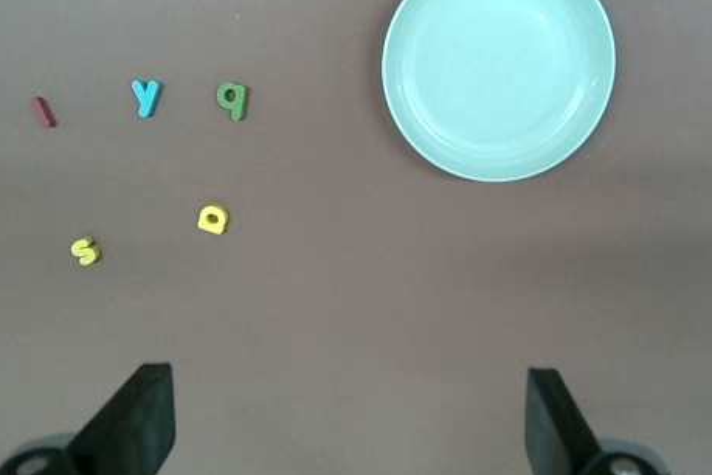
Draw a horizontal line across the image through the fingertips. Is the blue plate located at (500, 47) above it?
Yes

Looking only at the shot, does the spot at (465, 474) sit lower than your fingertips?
Yes

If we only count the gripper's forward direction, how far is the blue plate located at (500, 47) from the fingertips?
About 38 centimeters

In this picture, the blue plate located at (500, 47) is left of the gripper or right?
Right

